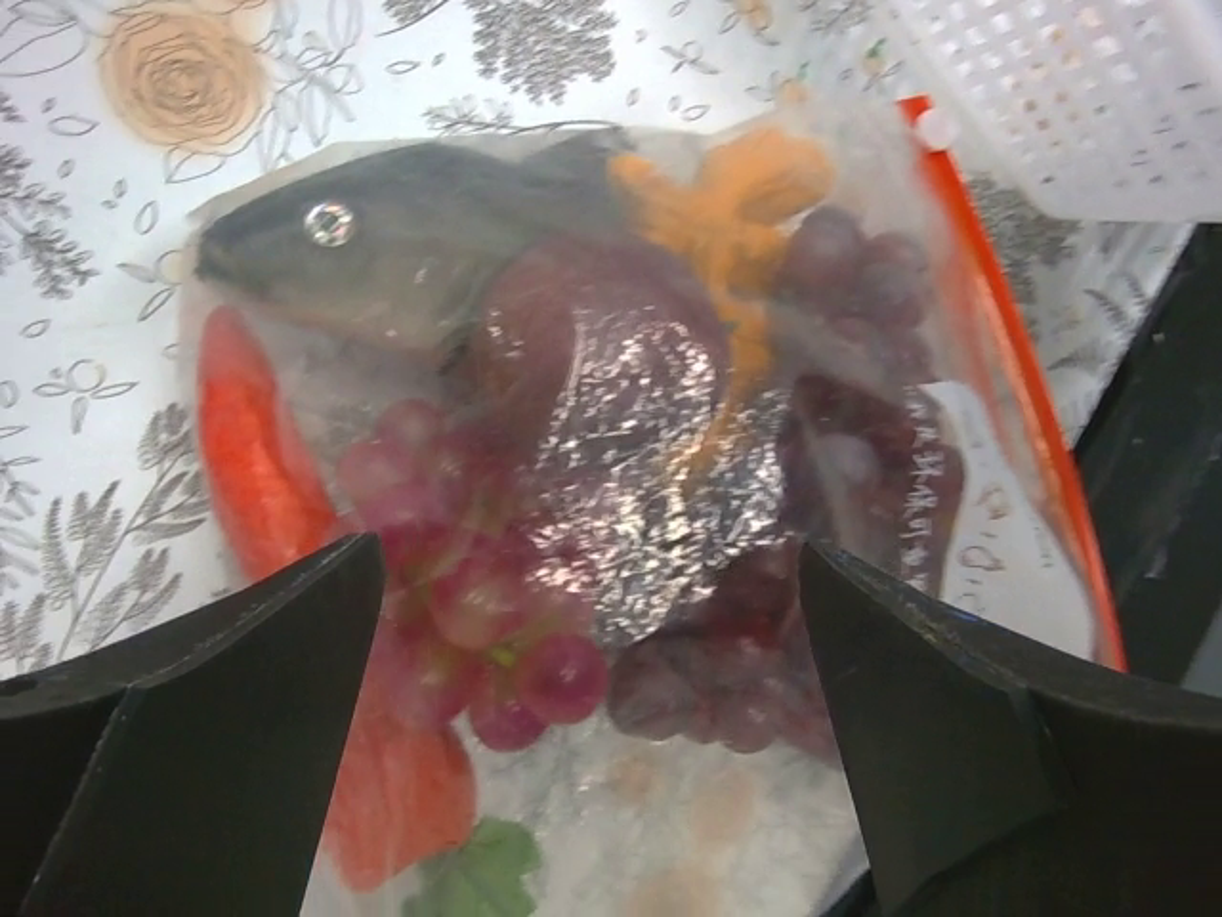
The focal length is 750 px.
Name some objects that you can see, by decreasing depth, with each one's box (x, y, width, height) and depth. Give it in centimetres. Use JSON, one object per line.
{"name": "white plastic basket", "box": [890, 0, 332, 222], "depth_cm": 24.6}
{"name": "clear plastic zip bag", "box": [183, 99, 934, 818], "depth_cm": 16.0}

